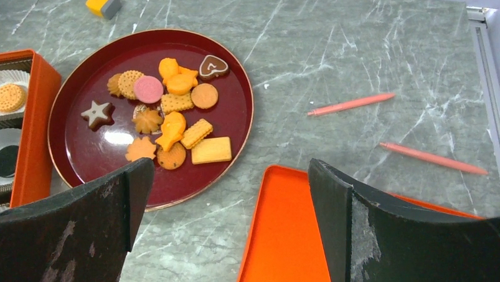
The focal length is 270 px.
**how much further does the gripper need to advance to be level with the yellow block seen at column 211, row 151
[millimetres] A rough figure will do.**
140 millimetres

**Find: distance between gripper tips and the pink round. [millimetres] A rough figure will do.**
312 millimetres

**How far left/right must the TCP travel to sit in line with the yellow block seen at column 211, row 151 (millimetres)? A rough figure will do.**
Left 36 millimetres

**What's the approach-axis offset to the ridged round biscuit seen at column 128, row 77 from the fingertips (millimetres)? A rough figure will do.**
251 millimetres

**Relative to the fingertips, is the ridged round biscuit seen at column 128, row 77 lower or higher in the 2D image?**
Higher

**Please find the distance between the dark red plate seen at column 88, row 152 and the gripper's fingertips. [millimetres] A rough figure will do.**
329 millimetres

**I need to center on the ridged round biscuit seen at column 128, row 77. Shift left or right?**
Left

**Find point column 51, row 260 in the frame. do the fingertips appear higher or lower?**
Higher

